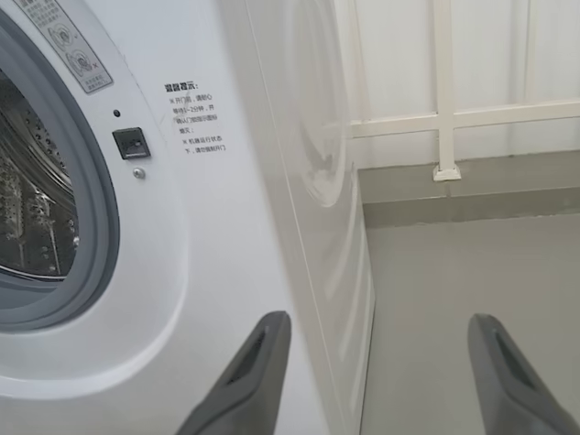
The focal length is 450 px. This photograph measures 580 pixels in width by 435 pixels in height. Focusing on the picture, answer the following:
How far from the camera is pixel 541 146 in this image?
3.393ft

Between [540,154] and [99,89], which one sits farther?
[540,154]

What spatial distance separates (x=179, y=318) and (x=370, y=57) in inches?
30.53

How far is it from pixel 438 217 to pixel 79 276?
30.30 inches

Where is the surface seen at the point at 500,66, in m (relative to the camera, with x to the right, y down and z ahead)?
(0.453, -0.329, 0.931)

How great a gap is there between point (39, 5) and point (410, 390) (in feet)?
1.899

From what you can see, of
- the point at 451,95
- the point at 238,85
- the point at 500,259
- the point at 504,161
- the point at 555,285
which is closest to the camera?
the point at 238,85

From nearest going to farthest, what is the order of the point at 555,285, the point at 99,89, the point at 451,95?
the point at 99,89 < the point at 555,285 < the point at 451,95

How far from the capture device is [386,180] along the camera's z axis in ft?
3.618

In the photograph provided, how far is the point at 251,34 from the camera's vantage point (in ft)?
1.011

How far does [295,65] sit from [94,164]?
0.173 meters

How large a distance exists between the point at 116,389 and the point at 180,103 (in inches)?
11.71

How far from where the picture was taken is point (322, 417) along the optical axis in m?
0.415

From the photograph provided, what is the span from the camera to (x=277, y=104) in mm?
346

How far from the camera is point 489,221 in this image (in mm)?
950

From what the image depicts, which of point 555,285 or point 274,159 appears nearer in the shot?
point 274,159

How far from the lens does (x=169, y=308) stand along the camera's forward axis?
40.1 cm

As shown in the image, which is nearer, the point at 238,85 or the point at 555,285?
the point at 238,85

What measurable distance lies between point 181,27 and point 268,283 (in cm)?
18.3

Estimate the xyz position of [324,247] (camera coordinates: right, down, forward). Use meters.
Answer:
(0.036, 0.031, 0.458)

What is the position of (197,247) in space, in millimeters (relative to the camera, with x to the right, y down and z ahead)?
(-67, 23, 352)

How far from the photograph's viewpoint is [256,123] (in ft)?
1.021

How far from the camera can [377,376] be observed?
25.40 inches
